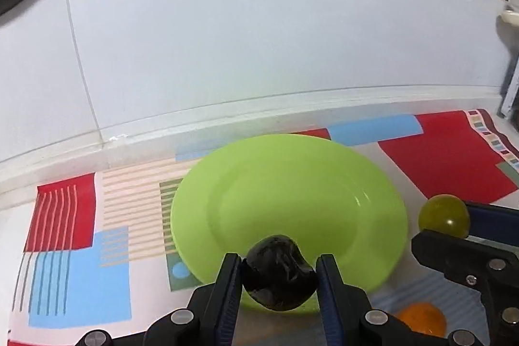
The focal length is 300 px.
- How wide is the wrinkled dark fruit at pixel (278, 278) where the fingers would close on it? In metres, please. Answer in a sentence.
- The real-world width of the wrinkled dark fruit at pixel (278, 278) is close to 0.026 metres.
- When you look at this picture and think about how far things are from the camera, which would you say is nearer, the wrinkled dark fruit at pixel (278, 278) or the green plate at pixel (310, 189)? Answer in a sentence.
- In the comparison between the wrinkled dark fruit at pixel (278, 278) and the green plate at pixel (310, 189), the closer to the camera is the wrinkled dark fruit.
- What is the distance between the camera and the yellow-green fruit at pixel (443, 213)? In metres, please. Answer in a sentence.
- The yellow-green fruit at pixel (443, 213) is at a depth of 0.119 metres.
